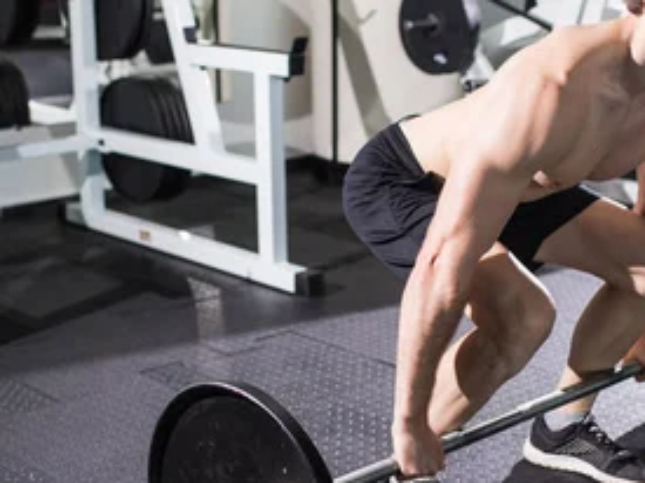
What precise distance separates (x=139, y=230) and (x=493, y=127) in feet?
8.49

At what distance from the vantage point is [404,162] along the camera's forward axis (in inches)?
79.2

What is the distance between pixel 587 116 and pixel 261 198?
1.93 metres

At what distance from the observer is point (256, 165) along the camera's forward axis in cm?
354

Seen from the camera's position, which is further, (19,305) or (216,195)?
(216,195)

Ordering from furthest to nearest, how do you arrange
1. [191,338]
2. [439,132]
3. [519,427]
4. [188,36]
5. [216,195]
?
[216,195]
[188,36]
[191,338]
[519,427]
[439,132]

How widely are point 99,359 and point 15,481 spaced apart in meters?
0.70

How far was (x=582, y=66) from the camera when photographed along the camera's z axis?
171cm

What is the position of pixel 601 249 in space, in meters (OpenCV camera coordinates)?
(0.47, 0.01, 2.10)

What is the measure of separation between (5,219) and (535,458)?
2.66m

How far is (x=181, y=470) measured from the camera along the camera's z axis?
5.81ft

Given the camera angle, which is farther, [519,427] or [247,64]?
[247,64]

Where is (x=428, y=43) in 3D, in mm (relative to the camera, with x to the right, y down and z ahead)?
(368, -690, 4346)

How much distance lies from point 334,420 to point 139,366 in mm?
597

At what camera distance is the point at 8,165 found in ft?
14.4

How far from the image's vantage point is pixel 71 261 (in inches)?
156

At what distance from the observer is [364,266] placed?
3906 millimetres

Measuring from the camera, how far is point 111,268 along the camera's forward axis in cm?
387

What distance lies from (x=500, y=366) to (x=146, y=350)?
1.33 m

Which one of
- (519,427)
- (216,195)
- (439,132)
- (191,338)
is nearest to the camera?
(439,132)

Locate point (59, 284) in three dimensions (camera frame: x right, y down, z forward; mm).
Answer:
(-787, 131, 3707)

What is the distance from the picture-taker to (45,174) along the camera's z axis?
14.8ft

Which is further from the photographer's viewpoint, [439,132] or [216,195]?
[216,195]
